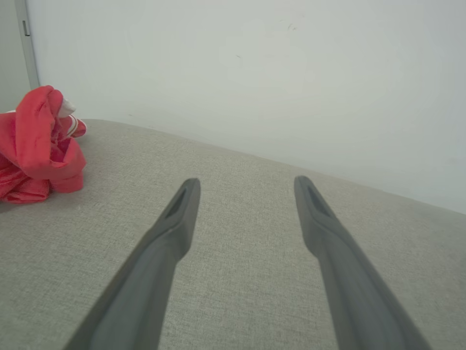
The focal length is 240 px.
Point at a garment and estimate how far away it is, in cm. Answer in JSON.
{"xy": [16, 150], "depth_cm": 21.3}
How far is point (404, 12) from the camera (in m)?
0.496
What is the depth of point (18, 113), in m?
0.227
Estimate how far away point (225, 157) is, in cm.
45.2
